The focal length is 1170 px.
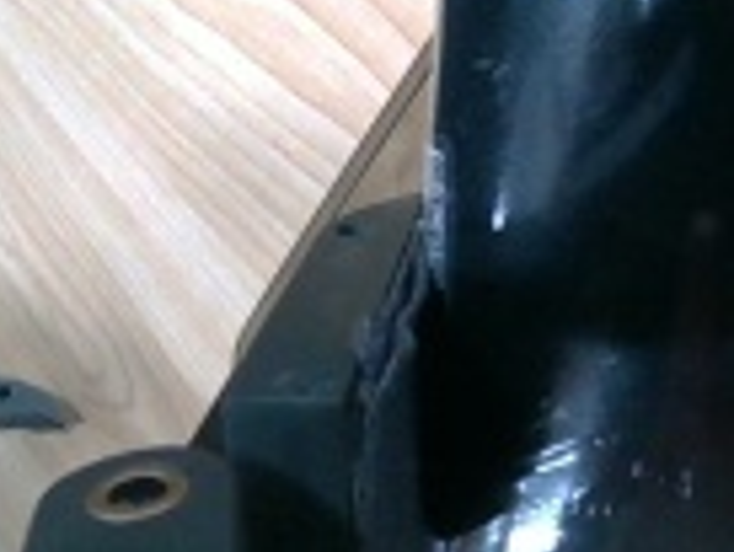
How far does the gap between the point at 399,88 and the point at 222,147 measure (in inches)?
2.34

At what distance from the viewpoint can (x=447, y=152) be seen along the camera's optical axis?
0.270ft

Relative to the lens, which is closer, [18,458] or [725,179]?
[725,179]

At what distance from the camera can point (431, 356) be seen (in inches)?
3.32

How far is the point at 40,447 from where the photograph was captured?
0.363 metres

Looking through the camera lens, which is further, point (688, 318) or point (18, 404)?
point (18, 404)

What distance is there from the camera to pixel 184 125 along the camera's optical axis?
1.095 feet

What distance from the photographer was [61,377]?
35.8 cm

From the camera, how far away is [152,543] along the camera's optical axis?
6.7cm

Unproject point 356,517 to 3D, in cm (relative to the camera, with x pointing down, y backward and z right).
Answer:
(1.5, -7.3, 0.0)

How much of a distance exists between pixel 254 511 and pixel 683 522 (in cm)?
2.7

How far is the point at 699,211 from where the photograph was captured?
0.073 metres

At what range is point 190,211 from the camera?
33.0cm

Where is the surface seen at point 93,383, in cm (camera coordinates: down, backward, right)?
(3.0, -35.0, -7.4)

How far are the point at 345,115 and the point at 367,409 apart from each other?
23.0 centimetres

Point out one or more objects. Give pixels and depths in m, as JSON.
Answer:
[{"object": "black wrapped pack", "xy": [704, 115], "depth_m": 0.072}]

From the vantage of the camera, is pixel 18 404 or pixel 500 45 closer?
pixel 500 45
